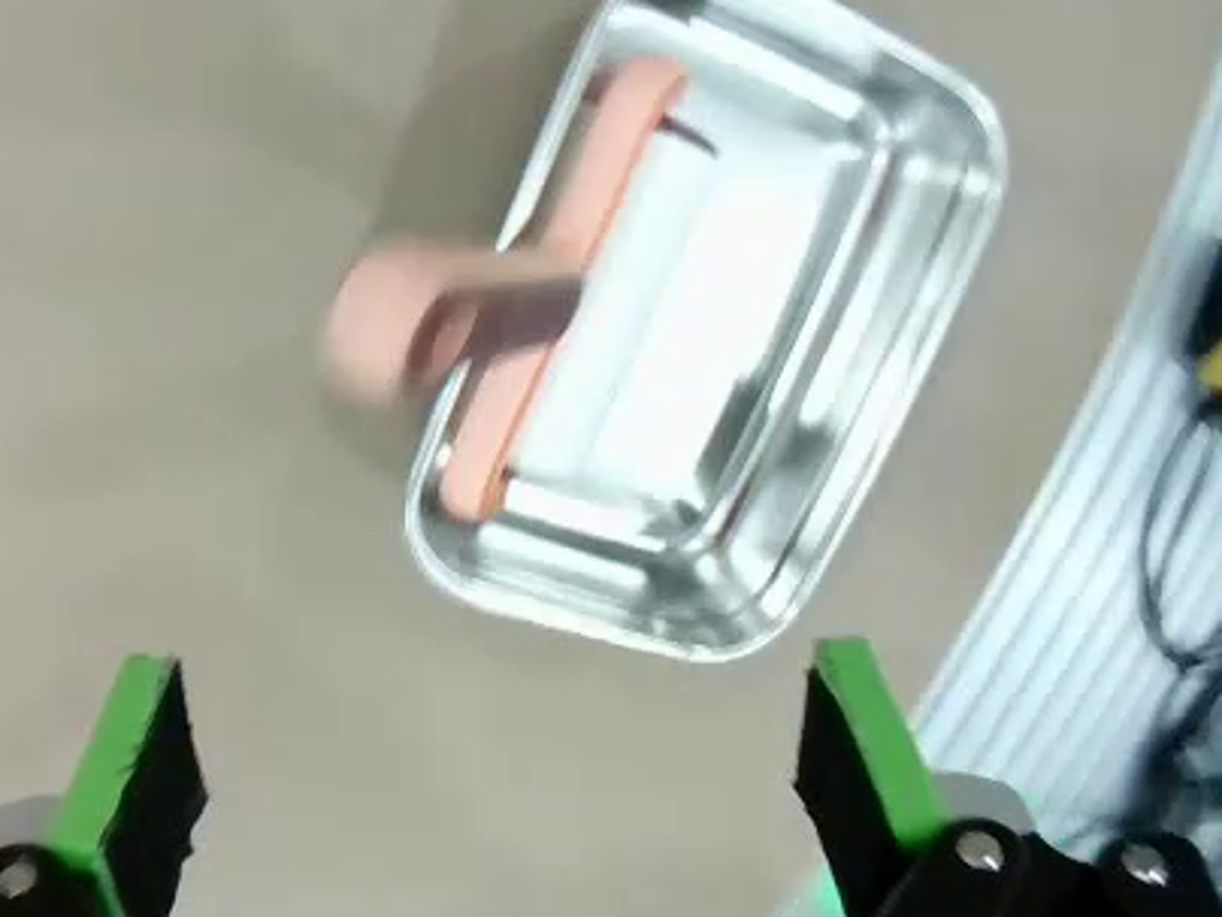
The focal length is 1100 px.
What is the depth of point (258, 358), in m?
0.328
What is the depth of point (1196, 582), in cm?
59.8
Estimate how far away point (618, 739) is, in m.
0.391
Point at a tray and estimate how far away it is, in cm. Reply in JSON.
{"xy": [781, 270], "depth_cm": 34.2}
